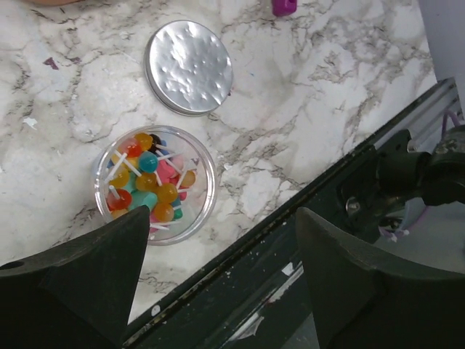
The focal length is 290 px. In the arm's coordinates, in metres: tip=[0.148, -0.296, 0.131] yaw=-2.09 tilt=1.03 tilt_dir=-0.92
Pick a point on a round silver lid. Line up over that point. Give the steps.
Round silver lid: pixel (187, 61)
Where the gripper would land: (169, 206)
Gap right in the image ≈ 0.025 m
Gap up in the image ≈ 0.128 m
Image right, in the arm's axes = (cos(yaw), sin(yaw)) = (cos(-2.09), sin(-2.09)) = (-0.496, -0.868)
Image up, in the arm's axes = (-sin(yaw), cos(yaw)) = (0.868, -0.496)
Move = gap right × image right + gap up × image up = 0.025 × (-0.496, -0.868) + 0.128 × (0.868, -0.496) = (0.099, -0.085) m
Goal = tip + move = (0.148, -0.296) + (0.099, -0.085) = (0.247, -0.381) m
Distance to move = √(0.099² + (-0.085)²) = 0.130 m
Lined up already (within 0.02 m)? 0.130 ≥ 0.02, so no
